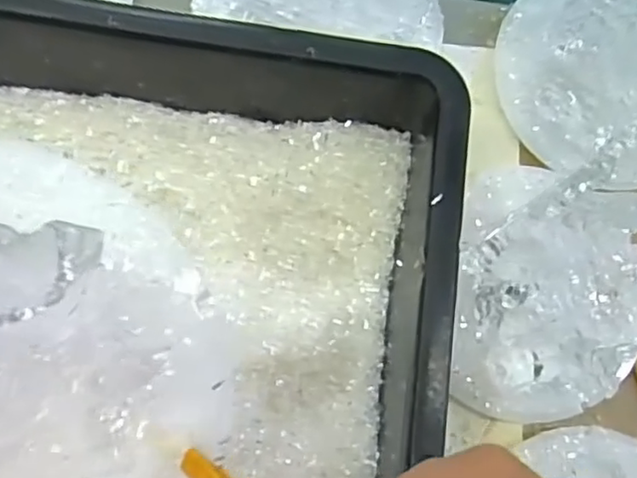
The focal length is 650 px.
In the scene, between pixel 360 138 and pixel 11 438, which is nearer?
pixel 11 438

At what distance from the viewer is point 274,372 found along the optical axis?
29.2 centimetres

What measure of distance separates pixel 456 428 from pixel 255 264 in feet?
0.42

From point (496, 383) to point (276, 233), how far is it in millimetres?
130

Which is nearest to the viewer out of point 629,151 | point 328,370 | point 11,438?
point 11,438

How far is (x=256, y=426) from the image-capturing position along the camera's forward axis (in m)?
0.28

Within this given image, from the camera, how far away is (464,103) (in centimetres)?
25.6

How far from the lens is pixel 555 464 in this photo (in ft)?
0.99

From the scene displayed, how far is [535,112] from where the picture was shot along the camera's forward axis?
1.134ft

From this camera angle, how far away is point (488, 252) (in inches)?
12.57

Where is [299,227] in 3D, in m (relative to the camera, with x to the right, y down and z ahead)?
(-0.008, -0.005, 0.311)

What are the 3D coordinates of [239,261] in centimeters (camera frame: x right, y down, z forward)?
(-3.5, 1.1, 30.6)

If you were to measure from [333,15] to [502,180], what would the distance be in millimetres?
123

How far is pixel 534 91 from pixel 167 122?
0.19 metres

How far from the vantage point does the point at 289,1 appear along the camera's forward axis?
344 millimetres

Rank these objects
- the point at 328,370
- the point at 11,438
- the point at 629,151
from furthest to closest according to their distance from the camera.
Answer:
the point at 629,151, the point at 328,370, the point at 11,438

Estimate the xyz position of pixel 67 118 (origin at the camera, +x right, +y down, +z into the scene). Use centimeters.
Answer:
(-11.1, -5.4, 30.8)

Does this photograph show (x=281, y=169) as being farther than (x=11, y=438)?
Yes

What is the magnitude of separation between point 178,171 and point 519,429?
20.6cm

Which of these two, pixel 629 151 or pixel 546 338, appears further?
pixel 629 151

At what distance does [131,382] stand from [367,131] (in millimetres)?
171

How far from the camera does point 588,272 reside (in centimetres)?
32.3

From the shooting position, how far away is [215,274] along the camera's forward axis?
30.5cm
